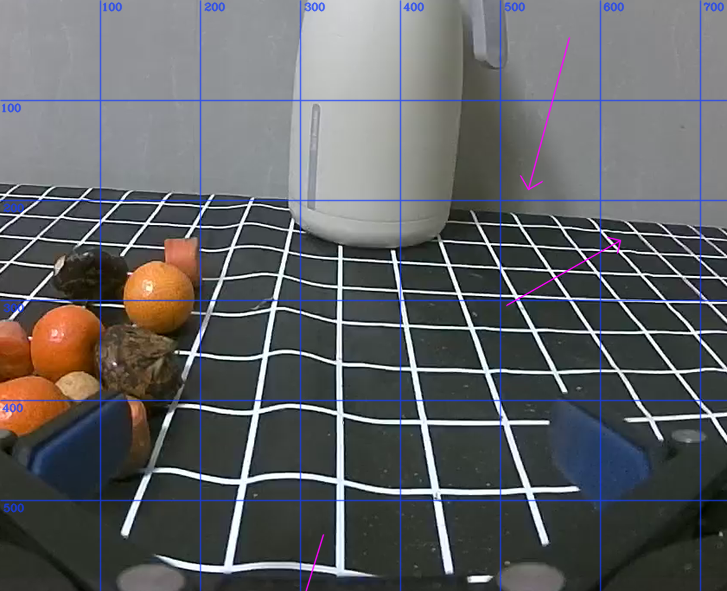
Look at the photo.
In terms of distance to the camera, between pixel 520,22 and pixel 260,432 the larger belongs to pixel 520,22.
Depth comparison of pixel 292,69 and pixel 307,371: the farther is pixel 292,69.
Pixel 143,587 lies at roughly 5.6 cm from the camera.
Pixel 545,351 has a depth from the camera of 35.0 cm.
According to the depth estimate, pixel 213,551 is 20.6 cm from the camera.
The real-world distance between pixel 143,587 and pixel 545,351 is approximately 31.9 cm.
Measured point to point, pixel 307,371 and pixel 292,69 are 33.1 cm apart.
